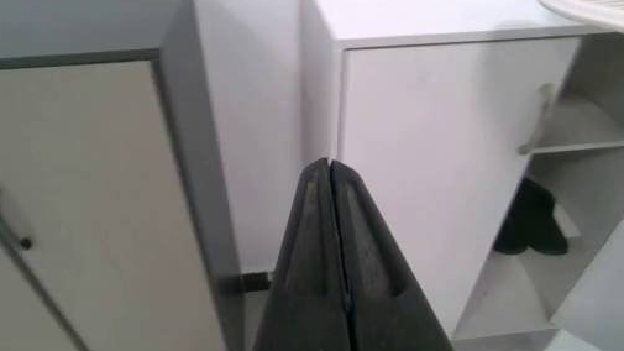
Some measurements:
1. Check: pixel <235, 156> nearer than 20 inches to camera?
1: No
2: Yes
1
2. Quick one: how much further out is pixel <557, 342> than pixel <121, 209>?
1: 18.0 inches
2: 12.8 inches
1
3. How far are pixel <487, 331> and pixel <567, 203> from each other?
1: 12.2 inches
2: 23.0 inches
1
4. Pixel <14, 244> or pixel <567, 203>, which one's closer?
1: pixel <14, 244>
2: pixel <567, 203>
1
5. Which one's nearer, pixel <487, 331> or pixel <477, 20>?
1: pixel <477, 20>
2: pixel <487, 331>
1
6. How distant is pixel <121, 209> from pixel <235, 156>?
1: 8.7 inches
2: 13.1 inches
2
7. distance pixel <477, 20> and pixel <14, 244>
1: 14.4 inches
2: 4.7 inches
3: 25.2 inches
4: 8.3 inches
3
